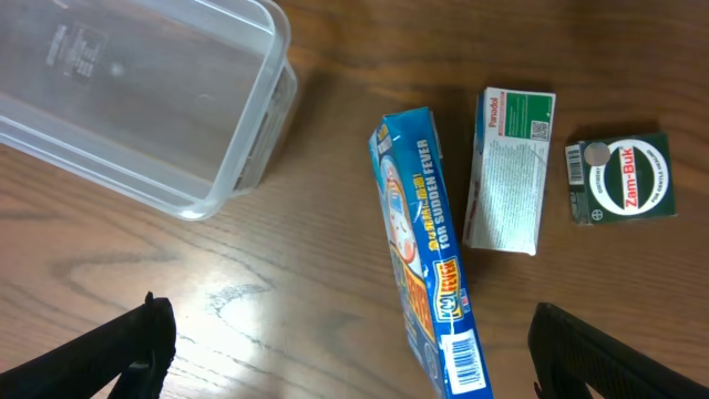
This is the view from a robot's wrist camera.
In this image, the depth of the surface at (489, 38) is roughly 0.287 metres.
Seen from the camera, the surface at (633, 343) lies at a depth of 0.289 metres.
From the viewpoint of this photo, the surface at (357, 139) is 0.294 metres away.
